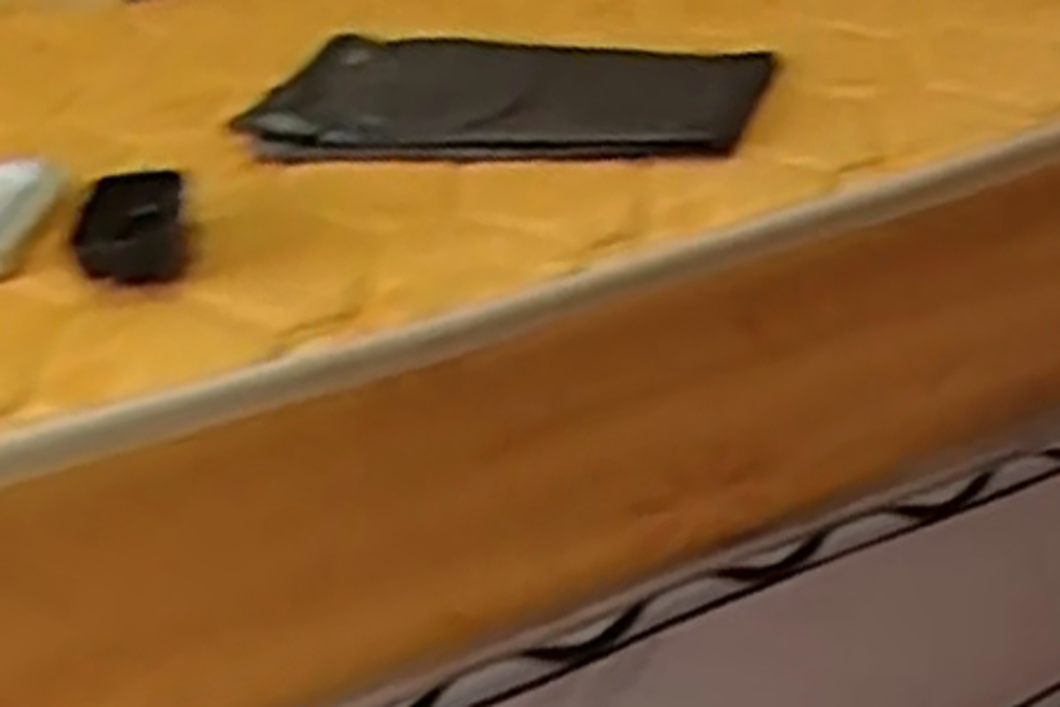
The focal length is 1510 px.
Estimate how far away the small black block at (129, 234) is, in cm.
77.9
